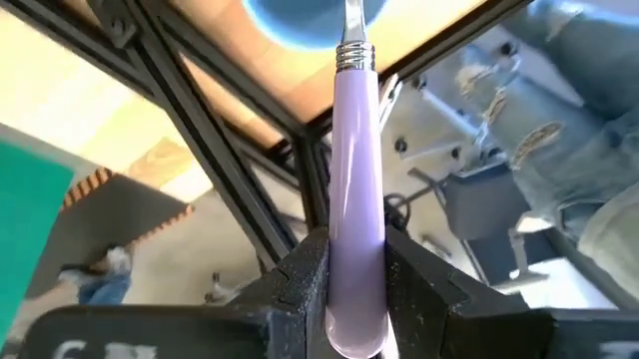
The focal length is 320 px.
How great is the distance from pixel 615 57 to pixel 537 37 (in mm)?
245

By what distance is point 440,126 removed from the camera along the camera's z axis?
5.429ft

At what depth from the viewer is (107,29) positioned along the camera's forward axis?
187 mm

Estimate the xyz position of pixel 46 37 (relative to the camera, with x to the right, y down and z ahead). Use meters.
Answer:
(-0.195, -0.103, 0.227)

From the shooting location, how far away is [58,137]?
299 mm

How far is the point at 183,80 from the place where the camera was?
195mm

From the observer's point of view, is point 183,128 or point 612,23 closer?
point 183,128

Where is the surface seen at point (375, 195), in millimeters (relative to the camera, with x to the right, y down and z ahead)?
(15, 4, 94)

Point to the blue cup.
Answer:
(299,15)

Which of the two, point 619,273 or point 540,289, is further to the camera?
point 540,289

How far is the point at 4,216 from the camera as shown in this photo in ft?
2.943

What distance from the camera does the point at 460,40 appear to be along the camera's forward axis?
31.5 cm

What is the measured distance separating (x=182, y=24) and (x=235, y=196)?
0.142 meters

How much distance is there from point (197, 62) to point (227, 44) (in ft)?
0.121

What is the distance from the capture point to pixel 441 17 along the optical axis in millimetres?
302

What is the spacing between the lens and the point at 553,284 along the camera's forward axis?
4.814 feet

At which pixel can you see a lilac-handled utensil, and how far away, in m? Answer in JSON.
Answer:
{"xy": [355, 171], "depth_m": 0.094}

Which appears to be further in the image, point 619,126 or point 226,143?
point 619,126

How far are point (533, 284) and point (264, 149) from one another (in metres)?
1.413
